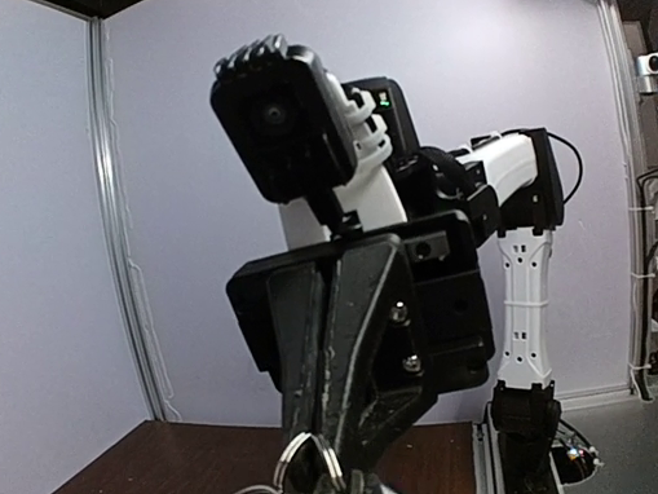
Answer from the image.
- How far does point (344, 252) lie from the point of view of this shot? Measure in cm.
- about 15.1 cm
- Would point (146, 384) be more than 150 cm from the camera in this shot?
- nope
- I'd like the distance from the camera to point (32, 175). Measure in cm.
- about 69.1 cm
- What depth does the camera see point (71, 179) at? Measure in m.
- about 0.792 m
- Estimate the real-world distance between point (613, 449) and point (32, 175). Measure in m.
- about 1.090 m
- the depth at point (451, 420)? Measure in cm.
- about 71.5 cm
